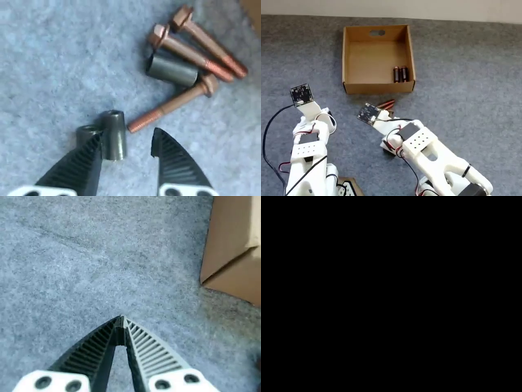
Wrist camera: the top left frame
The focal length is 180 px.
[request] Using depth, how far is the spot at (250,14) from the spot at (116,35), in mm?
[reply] 102mm
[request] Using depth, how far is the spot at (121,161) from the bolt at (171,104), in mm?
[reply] 63mm
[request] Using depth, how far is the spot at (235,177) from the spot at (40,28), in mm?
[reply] 200mm
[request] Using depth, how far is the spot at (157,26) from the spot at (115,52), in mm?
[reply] 36mm
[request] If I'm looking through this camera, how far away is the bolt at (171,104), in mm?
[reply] The bolt at (171,104) sits about 141mm away.
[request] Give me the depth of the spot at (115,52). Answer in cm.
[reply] It's roughly 14cm from the lens.
